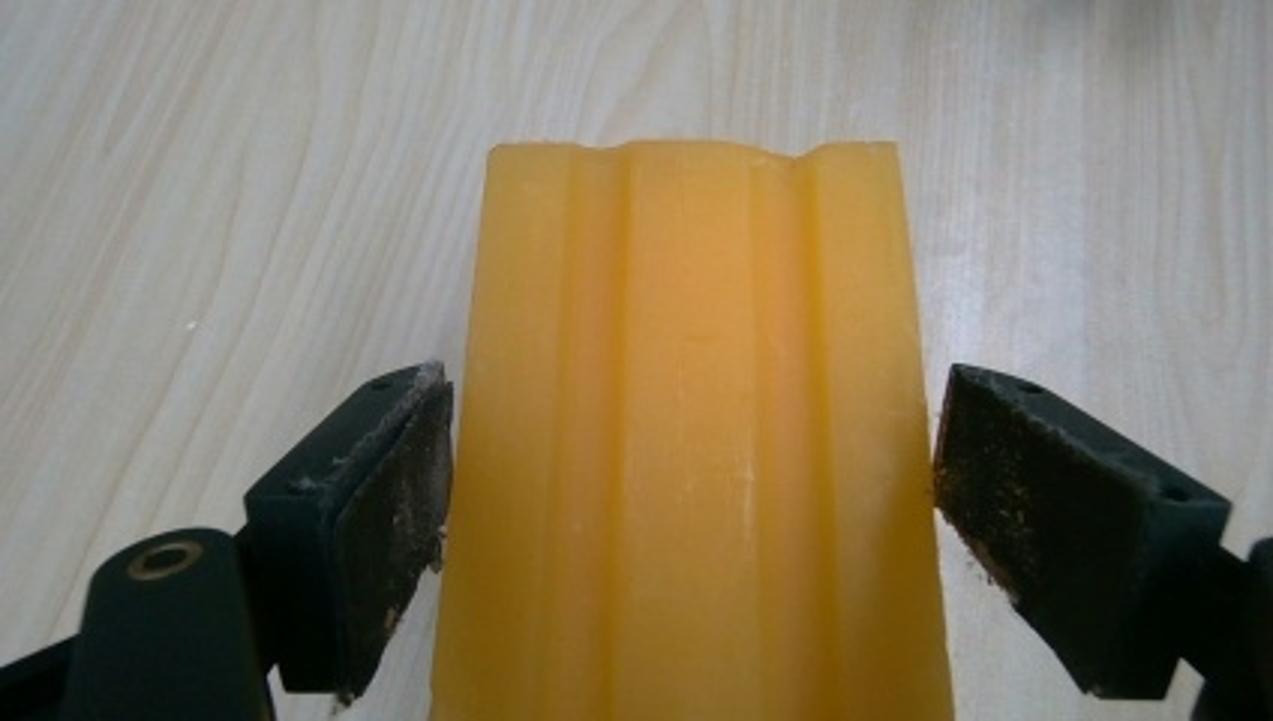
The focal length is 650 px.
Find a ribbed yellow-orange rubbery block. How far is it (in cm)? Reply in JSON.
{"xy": [692, 578], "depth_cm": 9.1}
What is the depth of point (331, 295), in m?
0.202
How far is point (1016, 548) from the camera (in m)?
0.079
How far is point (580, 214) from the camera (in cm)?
10.9
